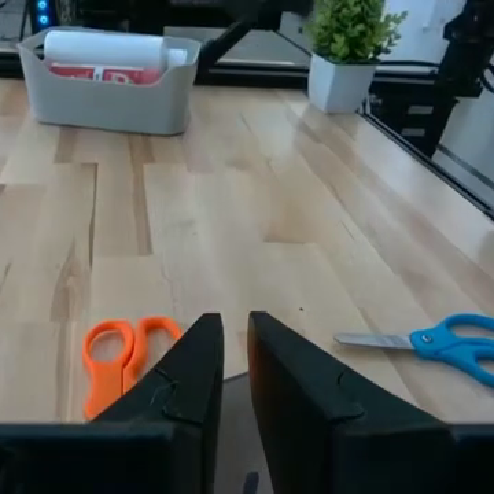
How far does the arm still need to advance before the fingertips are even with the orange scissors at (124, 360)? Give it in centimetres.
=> roughly 10.7 centimeters
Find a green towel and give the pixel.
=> I can't answer that: there isn't a green towel in the photo.
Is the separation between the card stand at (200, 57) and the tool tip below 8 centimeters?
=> The camera can't see the card stand from here.
